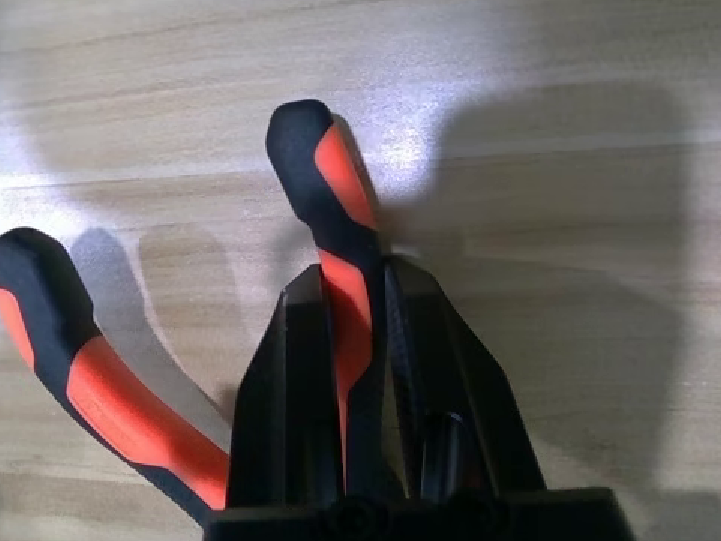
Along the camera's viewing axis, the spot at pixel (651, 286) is 0.138 meters out.
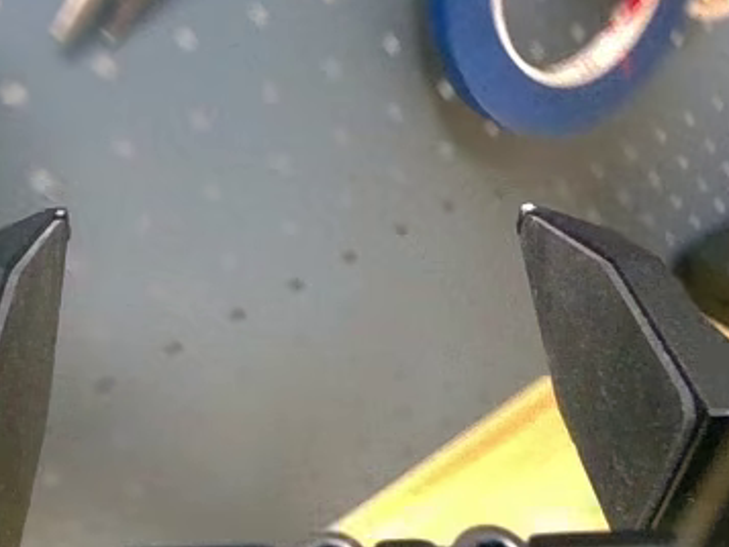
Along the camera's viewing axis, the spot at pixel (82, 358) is 0.241 meters out.
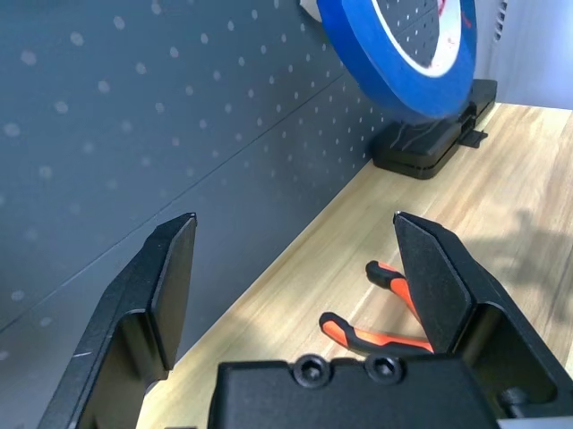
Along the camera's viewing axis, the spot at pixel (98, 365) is 0.066 meters out.
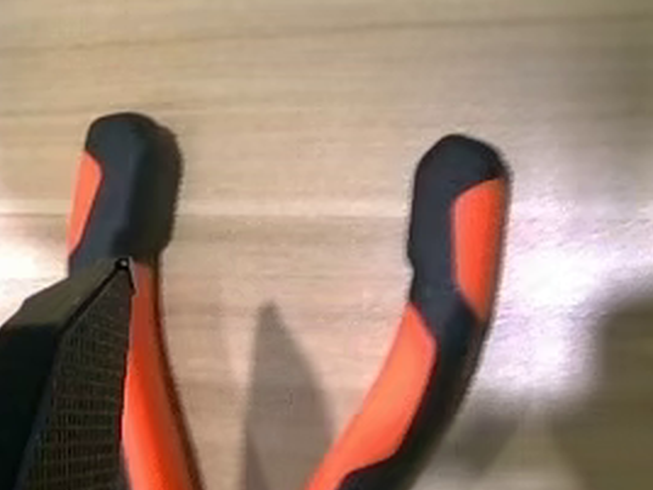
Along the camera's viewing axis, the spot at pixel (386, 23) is 0.194 meters out.
